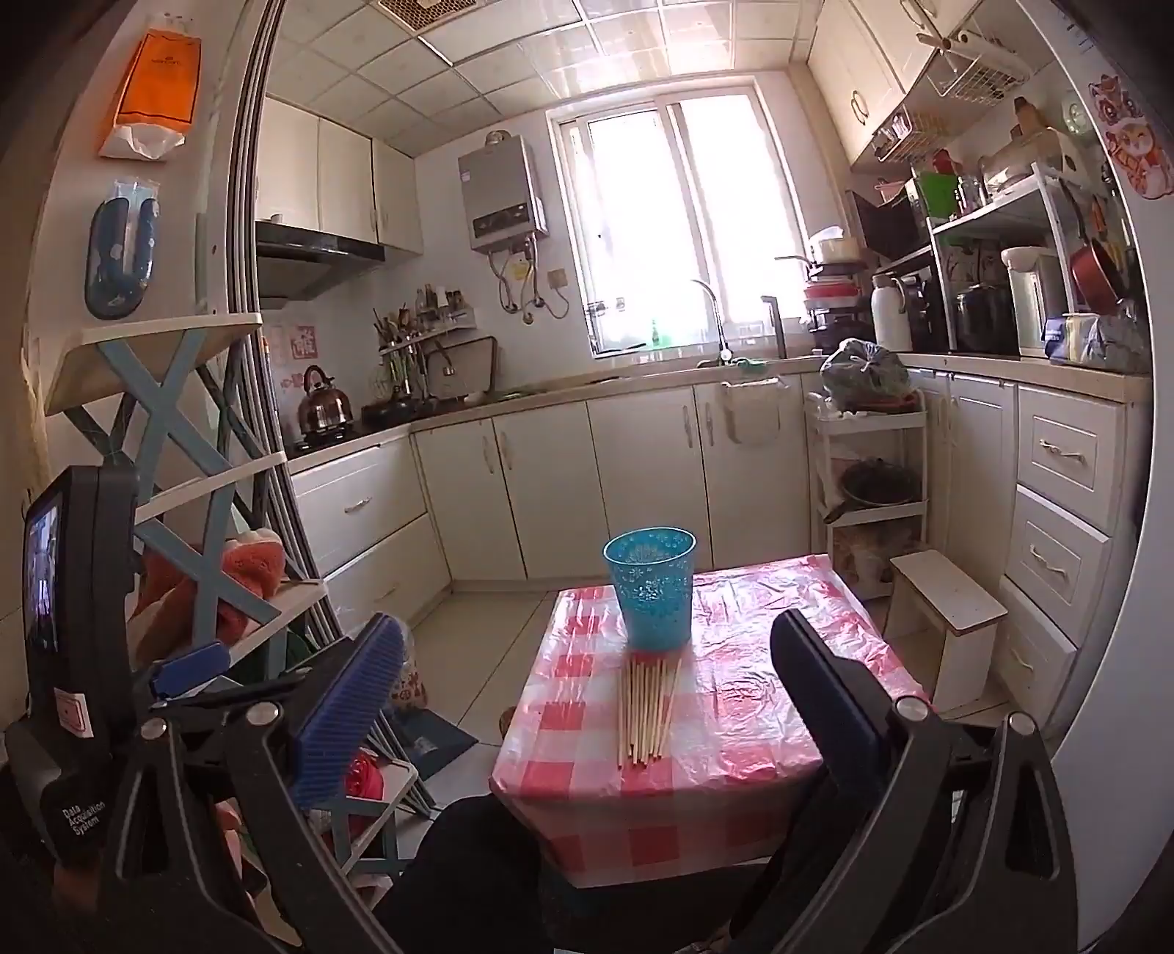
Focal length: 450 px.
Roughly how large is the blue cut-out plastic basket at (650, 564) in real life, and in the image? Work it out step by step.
Physical size: about 19.3 cm
Edge pixels: (649, 528), (649, 651)
Apparent size = 651 - 528 = 123 px
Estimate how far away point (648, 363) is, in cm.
197.0
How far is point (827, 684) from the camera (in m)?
0.087
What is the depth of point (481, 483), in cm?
173.9
